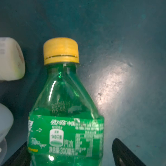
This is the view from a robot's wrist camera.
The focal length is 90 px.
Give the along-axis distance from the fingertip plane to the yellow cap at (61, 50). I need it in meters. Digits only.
0.022
